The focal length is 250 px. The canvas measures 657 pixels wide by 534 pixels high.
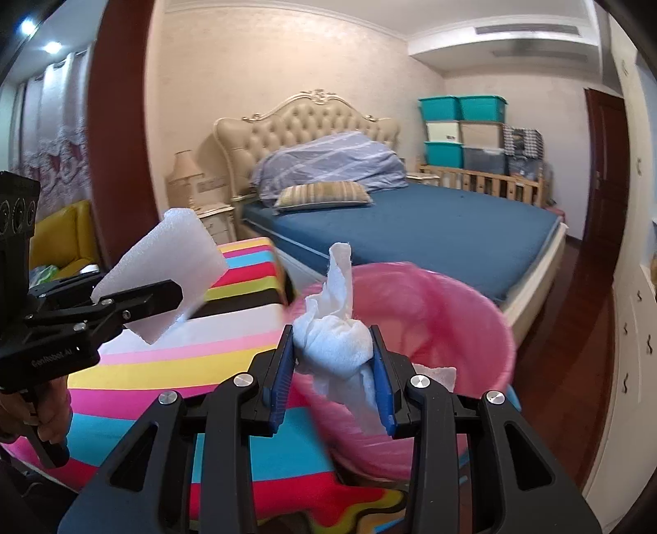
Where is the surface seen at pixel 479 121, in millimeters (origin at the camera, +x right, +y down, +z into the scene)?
(1788, -1800, 2243)

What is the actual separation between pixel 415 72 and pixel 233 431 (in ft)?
13.851

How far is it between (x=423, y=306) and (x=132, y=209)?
1.035 meters

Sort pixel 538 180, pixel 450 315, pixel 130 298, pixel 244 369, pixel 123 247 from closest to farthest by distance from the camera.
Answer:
pixel 130 298 → pixel 244 369 → pixel 450 315 → pixel 123 247 → pixel 538 180

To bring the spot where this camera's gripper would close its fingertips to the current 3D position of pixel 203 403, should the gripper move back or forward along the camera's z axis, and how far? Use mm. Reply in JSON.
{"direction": "back", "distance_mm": 60}

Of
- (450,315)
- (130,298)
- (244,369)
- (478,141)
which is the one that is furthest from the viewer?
(478,141)

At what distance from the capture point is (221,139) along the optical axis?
1752 mm

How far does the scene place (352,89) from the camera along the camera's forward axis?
234.6 cm

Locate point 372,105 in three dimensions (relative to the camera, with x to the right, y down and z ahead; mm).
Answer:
(505, -2001, 2540)

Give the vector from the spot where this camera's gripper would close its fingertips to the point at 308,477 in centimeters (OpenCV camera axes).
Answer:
(-1.7, 11.2, 0.8)

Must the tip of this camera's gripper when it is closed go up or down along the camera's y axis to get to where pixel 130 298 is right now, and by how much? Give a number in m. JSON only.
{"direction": "up", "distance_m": 0.021}

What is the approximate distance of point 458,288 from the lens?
0.298m

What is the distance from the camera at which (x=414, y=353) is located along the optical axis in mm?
346

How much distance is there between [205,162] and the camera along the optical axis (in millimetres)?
1835

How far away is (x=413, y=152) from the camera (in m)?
3.082

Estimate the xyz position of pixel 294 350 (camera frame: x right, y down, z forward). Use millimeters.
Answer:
(-16, 36, 110)

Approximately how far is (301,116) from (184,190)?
4.111ft

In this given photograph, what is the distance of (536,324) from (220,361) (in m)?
1.800

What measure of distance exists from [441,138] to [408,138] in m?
0.458

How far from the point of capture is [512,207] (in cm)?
133.2

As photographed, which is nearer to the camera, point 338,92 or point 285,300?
point 285,300

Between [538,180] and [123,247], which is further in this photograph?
[538,180]

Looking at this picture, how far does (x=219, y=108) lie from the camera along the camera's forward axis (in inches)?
68.28

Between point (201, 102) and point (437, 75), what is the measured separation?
3.672 metres

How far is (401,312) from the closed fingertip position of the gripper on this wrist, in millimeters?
250

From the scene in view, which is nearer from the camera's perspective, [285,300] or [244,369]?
[244,369]

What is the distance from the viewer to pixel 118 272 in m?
0.121
